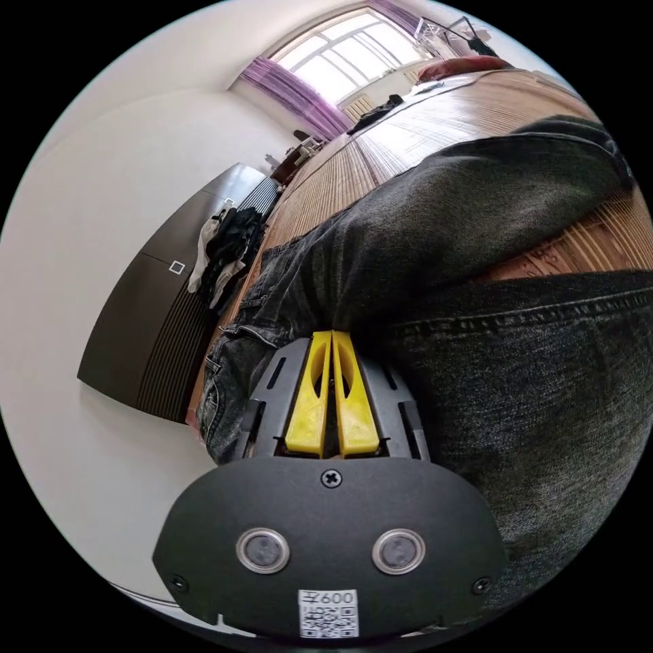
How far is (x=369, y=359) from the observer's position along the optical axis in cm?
9.7

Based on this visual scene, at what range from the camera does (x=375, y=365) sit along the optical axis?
9.4 cm

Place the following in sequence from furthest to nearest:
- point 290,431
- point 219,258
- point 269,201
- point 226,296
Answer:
point 269,201
point 226,296
point 219,258
point 290,431

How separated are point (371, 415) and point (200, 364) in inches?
40.79

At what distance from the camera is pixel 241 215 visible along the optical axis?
69.8cm

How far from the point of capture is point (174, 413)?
2.250 ft

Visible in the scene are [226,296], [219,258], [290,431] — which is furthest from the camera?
[226,296]

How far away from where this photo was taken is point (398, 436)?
62 millimetres

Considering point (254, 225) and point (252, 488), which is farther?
point (254, 225)

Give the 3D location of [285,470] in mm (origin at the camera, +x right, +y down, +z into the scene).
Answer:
(-13, 41, 48)

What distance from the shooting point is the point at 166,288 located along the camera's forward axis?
80.8 centimetres

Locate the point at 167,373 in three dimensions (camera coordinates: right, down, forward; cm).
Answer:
(-77.1, 19.8, 71.5)

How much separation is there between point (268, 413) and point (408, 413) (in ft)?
0.19

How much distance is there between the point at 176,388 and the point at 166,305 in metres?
0.43

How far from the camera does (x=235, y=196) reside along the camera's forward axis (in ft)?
4.32

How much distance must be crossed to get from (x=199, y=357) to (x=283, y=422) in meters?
1.02

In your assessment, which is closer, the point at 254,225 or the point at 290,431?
the point at 290,431

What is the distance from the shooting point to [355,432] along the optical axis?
0.215 feet

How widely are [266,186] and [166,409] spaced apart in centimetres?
213.6

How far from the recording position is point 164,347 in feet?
2.42

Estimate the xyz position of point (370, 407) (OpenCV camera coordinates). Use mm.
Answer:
(18, 31, 76)

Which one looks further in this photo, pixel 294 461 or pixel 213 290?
pixel 213 290

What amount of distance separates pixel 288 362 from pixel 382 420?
53 millimetres
